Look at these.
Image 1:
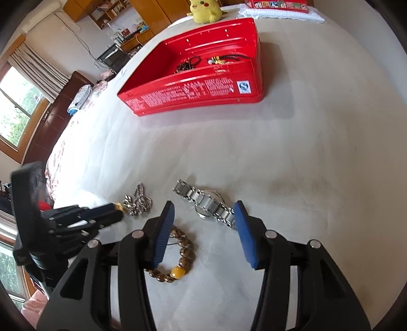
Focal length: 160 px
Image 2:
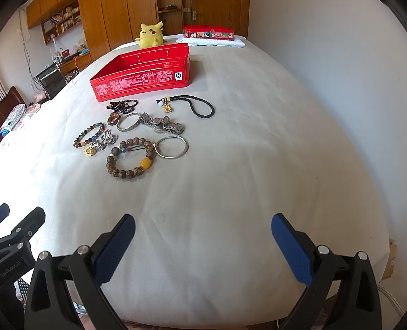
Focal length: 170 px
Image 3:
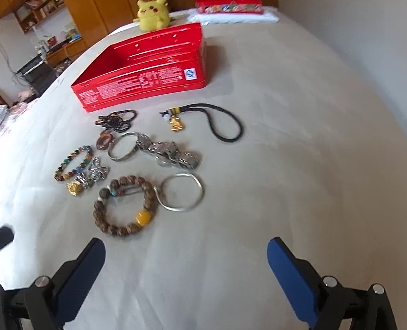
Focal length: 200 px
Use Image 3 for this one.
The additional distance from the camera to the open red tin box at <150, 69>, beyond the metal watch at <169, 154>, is 0.064 m.
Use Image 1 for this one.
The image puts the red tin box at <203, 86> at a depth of 0.187 m.
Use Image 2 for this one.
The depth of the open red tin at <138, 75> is 0.308 m.
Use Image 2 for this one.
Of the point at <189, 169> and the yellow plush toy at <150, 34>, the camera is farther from the yellow plush toy at <150, 34>.
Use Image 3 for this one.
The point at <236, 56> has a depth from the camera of 0.386 m.
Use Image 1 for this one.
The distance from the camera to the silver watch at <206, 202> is 0.153 m.
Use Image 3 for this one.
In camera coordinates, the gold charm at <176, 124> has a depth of 0.262 m.
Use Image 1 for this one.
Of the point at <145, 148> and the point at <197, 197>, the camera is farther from the point at <145, 148>.
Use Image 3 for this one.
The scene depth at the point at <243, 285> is 0.139 m.
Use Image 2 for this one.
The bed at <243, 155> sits 0.223 m from the camera.
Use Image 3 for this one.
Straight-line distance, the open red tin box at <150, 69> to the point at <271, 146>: 0.214 m.
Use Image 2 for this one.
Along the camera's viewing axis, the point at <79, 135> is 0.258 m out.
